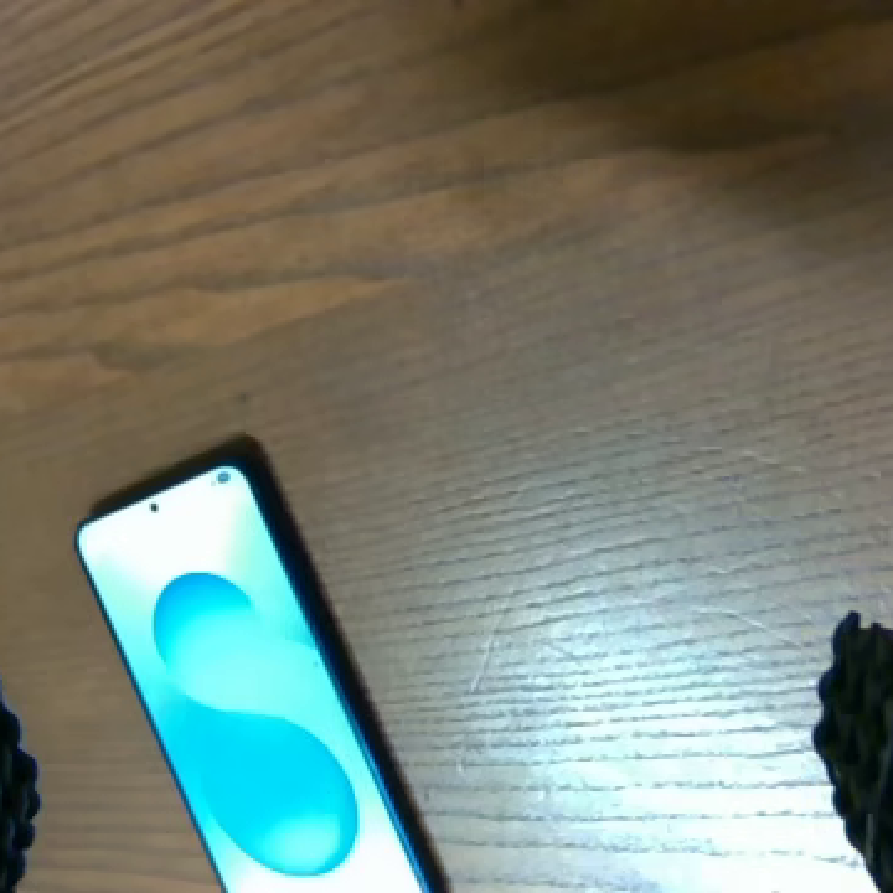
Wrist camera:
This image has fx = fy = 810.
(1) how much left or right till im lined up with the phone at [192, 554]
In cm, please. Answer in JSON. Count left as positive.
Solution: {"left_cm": 6.3}
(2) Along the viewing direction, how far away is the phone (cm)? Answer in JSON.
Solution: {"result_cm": 24.4}
